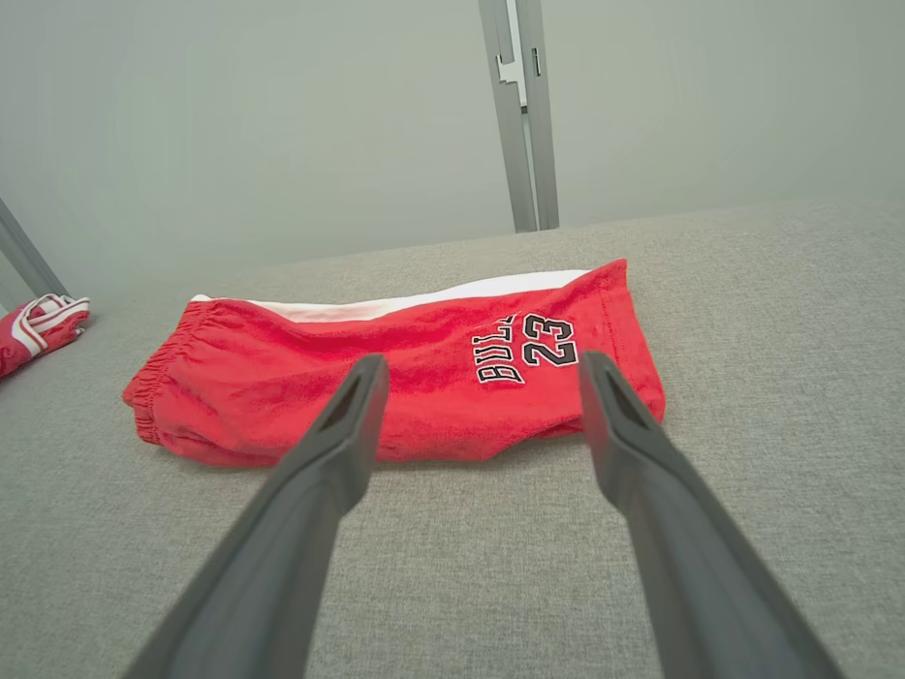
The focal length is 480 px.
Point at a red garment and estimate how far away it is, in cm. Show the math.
Location: (485, 341)
Opposite edges: (123, 396), (648, 351)
Size in the image = sqrt((648 - 123)^2 + (396 - 351)^2) = 527 px
True size ≈ 31.9 cm
Depth = focal length * true size / size in the image = 480 * 31.9 / 527 = 29.1 cm
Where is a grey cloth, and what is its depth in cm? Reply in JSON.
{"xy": [864, 328], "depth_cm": 27.4}
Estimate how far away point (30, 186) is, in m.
0.874
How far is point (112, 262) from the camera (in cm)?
95.2
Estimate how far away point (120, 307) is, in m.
0.535
